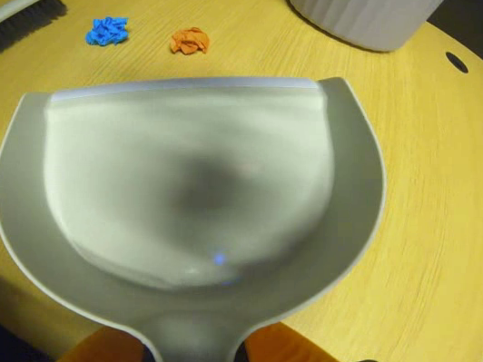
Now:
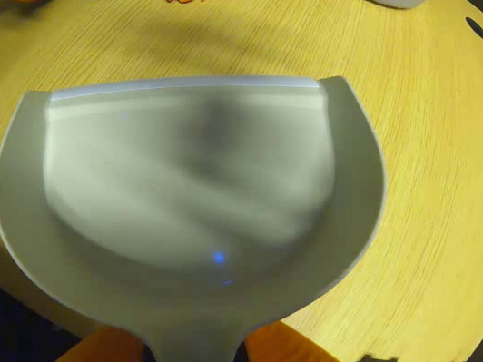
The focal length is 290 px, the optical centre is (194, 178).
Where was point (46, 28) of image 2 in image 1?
[57, 72]
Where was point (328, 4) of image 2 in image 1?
[319, 54]
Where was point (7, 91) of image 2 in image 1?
hidden
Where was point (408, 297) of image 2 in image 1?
[410, 321]
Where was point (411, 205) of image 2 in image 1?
[406, 236]
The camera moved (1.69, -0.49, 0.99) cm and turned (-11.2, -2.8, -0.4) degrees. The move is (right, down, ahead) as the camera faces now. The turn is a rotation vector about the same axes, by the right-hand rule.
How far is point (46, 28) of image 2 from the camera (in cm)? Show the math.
In image 1: (57, 72)
Lens distortion: too large to triangulate
Depth ≈ 22.8 cm
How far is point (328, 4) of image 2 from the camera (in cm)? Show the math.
In image 1: (319, 54)
Lens distortion: too large to triangulate
Depth ≈ 22.8 cm
